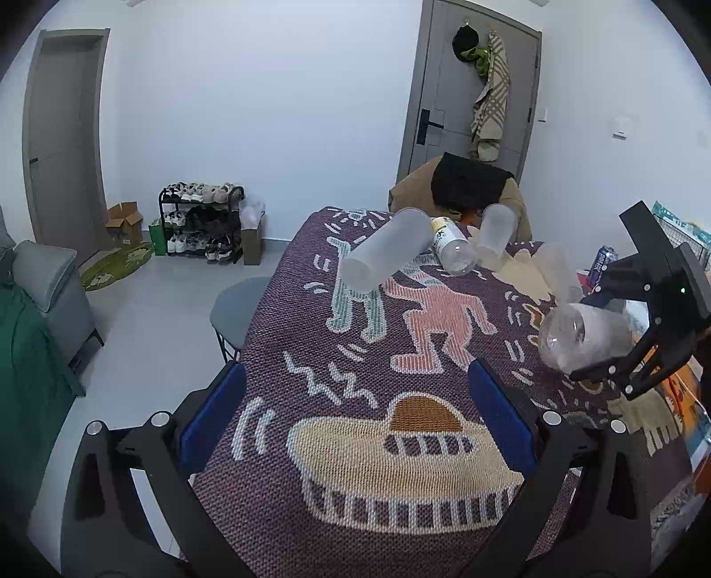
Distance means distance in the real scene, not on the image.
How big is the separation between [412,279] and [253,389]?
0.29 meters

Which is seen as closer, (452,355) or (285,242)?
(452,355)

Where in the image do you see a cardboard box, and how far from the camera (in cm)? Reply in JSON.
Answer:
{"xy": [125, 222], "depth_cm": 165.2}

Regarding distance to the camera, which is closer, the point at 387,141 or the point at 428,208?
the point at 428,208

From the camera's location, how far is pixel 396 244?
0.41 metres

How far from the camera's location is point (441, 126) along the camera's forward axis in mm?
1467

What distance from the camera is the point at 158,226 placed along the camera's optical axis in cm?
161.5

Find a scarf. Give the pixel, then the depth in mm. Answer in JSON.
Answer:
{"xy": [491, 102], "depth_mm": 1232}

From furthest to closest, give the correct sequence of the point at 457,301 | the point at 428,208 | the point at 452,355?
the point at 428,208 > the point at 457,301 > the point at 452,355

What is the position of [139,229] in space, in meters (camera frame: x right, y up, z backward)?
(-1.886, 0.487, -1.803)

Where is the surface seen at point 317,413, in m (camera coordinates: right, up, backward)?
(-0.032, -0.108, -0.211)

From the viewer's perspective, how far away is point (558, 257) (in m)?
0.46

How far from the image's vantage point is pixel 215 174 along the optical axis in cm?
164.2

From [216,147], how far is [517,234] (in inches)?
72.86

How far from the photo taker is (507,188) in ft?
2.91

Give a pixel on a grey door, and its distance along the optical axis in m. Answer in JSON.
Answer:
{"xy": [462, 89], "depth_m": 1.311}

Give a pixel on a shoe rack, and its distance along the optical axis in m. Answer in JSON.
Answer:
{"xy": [202, 222], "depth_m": 1.638}

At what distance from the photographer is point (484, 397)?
9.4 centimetres

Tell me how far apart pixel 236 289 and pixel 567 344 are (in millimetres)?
926

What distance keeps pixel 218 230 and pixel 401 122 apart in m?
1.39

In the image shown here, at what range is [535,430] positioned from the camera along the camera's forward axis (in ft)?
0.20
